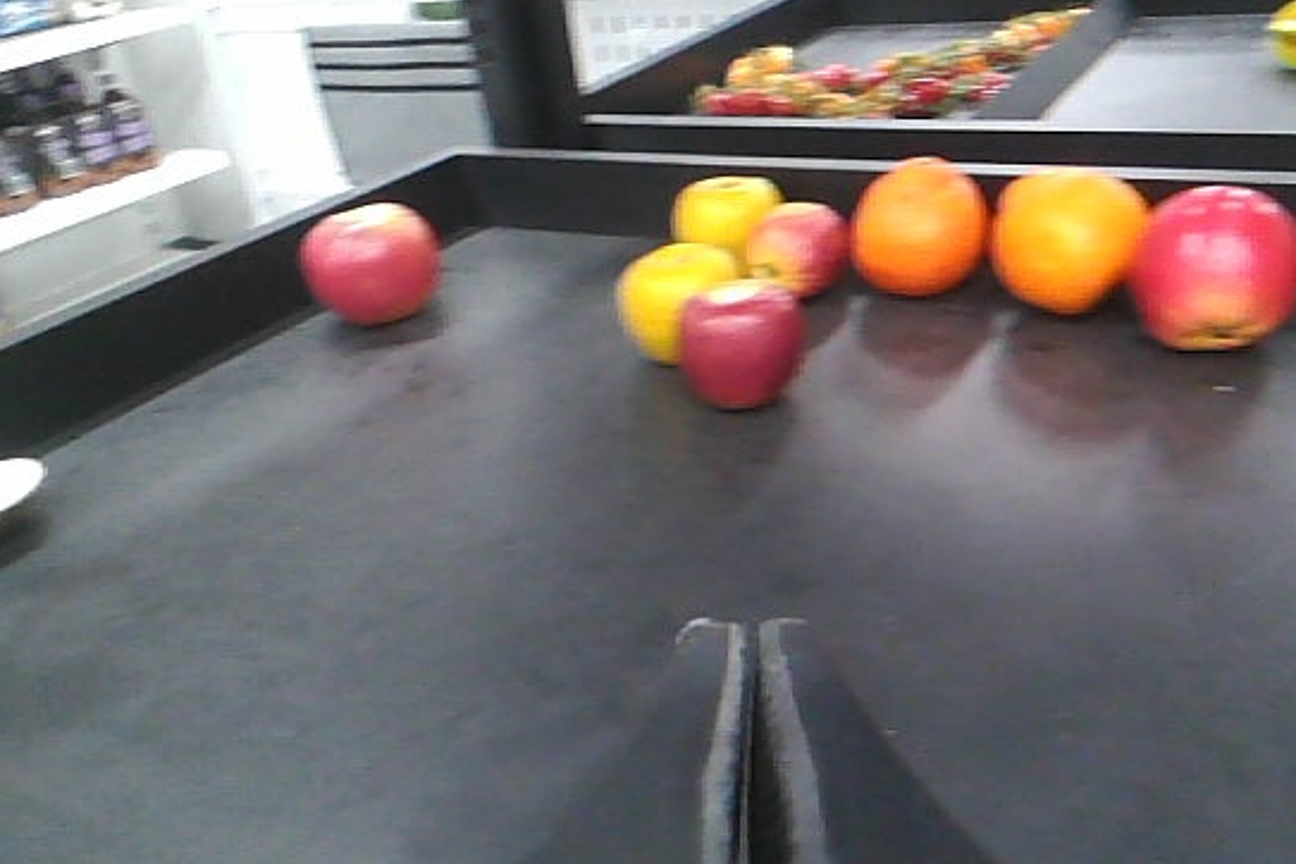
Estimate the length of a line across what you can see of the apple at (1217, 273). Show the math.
Physical size ≈ 9.6 cm
Opposite edges: (1217, 187), (1217, 349)
Size in the image = 349 - 187 = 162 px
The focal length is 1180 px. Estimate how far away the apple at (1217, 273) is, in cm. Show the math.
Distance from the camera = focal length · physical size / size in the image = 1180 · 9.6 / 162 = 69.9 cm
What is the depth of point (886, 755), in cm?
8.8
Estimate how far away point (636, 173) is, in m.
1.025
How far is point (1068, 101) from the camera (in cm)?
126.2
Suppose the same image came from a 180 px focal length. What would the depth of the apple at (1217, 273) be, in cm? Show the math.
Distance from the camera = focal length · physical size / size in the image = 180 · 9.6 / 162 = 10.7 cm
